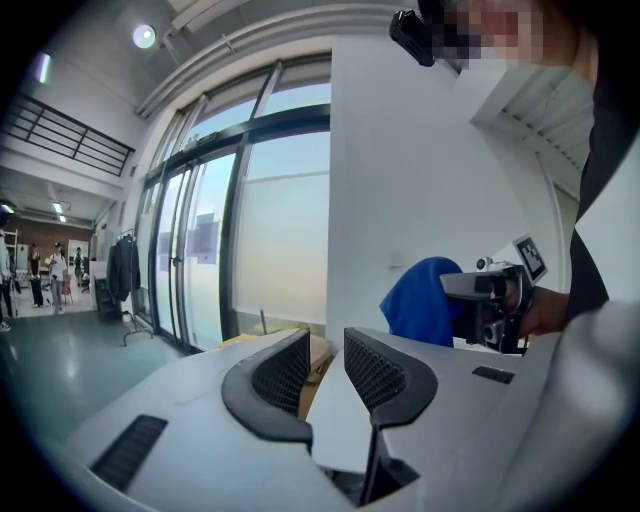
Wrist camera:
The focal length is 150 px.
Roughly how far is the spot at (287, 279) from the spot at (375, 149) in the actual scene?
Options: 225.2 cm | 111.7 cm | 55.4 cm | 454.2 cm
111.7 cm
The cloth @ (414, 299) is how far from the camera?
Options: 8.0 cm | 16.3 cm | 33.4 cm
16.3 cm
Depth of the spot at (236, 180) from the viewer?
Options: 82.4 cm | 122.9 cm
122.9 cm
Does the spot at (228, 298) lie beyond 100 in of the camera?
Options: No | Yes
No
